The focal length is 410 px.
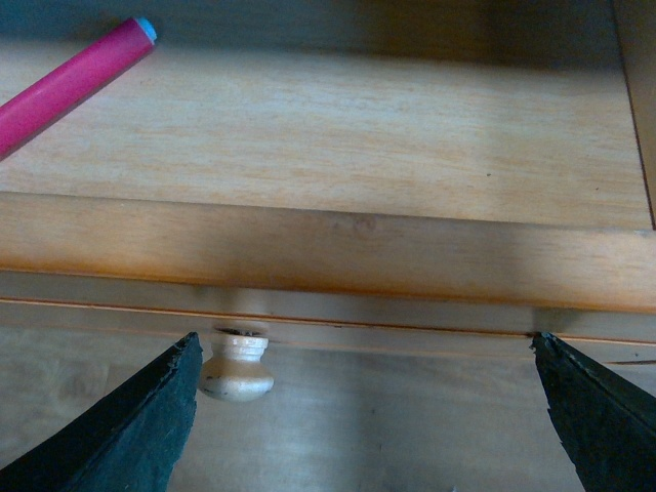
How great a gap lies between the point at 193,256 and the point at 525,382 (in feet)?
1.494

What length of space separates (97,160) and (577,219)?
201 mm

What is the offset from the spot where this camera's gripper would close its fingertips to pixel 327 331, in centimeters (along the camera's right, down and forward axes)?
(-0.8, 0.0, 1.3)

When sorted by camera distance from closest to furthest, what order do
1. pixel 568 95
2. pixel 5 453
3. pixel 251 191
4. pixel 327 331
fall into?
pixel 327 331 < pixel 251 191 < pixel 568 95 < pixel 5 453

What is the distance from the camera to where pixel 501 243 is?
82mm

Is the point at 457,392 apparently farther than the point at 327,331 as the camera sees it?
Yes

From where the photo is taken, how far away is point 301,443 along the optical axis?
425 millimetres

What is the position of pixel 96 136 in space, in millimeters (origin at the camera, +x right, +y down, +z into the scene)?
(-100, -49, 175)

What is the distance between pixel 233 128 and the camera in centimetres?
17.8

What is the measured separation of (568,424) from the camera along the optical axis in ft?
0.283

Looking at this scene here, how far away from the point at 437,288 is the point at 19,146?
0.187m

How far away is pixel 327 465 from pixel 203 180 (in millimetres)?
358

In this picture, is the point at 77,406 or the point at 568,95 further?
the point at 77,406

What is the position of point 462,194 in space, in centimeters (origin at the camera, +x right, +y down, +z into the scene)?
(5.6, -2.4, 17.0)

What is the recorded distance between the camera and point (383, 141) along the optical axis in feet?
0.586

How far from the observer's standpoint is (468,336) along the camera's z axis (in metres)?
0.101

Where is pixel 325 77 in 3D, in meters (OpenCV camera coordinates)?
(-0.002, -0.081, 0.190)

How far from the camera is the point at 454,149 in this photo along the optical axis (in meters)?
0.179

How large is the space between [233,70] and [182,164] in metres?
0.054

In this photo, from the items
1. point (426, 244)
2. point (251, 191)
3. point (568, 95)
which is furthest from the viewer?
point (568, 95)

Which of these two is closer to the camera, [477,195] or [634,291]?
[634,291]

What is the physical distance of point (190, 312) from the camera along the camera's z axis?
10.1cm

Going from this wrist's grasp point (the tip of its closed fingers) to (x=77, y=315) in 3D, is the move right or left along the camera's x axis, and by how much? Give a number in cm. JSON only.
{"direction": "left", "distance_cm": 8.1}

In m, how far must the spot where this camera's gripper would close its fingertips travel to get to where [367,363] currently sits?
0.364

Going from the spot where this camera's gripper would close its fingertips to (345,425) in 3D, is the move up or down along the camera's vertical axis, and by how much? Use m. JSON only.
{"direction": "down", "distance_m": 0.163}

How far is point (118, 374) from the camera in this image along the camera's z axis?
1.477 ft

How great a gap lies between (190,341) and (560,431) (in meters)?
0.082
